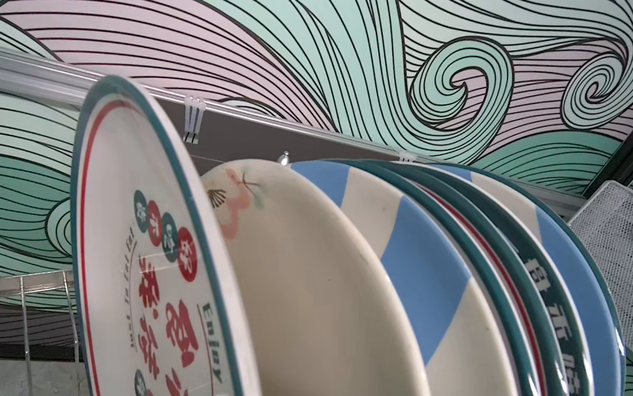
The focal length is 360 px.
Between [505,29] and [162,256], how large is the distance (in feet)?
1.669

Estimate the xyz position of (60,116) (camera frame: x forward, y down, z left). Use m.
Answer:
(0.368, -0.085, 0.287)

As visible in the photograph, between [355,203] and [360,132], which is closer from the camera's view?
[355,203]

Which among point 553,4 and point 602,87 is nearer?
point 553,4

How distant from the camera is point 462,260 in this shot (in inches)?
4.90

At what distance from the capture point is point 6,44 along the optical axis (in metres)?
0.323

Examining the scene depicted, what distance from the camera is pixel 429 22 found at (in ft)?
1.513

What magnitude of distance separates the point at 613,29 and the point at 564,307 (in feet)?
1.756

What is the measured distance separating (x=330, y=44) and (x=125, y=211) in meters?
0.348

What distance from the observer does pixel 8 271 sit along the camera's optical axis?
42.5 cm

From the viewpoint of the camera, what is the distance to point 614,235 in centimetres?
56.7

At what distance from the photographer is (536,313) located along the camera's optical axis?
0.134 m

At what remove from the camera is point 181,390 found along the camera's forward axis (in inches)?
4.97

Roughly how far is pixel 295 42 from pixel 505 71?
0.285 m

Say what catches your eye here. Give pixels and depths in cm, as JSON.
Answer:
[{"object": "teal-rimmed plate", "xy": [154, 312], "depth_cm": 13.7}]

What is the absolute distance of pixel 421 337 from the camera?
125 millimetres

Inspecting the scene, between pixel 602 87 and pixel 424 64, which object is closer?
pixel 424 64

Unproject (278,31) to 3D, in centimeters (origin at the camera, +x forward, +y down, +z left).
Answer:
(41.0, -17.1, 4.5)
